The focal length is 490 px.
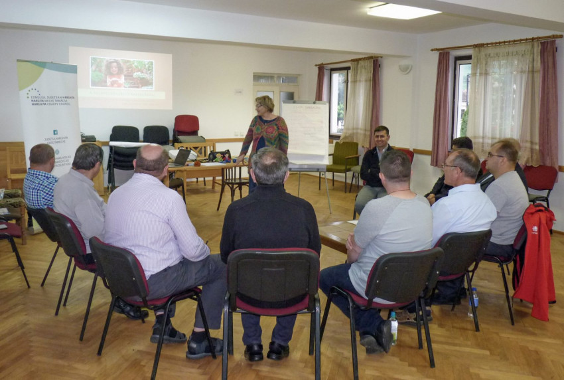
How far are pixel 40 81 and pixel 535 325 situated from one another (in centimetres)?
490

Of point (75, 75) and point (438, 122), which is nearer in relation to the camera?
point (75, 75)

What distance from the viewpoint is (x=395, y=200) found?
2.45 m

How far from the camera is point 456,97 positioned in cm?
740

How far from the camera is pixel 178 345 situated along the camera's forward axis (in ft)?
9.68

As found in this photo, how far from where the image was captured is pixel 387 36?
7.46 meters

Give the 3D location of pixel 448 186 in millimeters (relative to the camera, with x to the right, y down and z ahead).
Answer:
(1492, -33, 4402)

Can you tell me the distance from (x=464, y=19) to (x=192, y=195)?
470 cm

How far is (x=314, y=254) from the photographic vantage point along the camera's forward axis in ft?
7.22

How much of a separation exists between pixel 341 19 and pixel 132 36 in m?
2.70

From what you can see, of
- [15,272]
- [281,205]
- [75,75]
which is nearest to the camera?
[281,205]

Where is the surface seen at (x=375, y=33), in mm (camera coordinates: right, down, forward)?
(1389, -2329, 7340)

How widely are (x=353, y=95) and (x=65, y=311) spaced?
672 centimetres

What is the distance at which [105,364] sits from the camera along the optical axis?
2.70m

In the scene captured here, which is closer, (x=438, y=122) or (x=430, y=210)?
(x=430, y=210)

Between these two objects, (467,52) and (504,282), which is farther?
(467,52)

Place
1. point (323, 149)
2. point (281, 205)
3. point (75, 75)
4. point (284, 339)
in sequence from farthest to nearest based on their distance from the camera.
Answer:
point (323, 149) → point (75, 75) → point (284, 339) → point (281, 205)

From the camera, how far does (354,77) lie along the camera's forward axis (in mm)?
8945

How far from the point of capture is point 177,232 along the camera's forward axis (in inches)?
97.7

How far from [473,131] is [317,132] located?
2.15 m

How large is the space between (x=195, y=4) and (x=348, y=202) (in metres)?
3.59

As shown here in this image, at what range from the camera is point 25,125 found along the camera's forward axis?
4.94m

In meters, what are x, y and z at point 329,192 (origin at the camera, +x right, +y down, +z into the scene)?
(0.80, 0.05, 8.35)
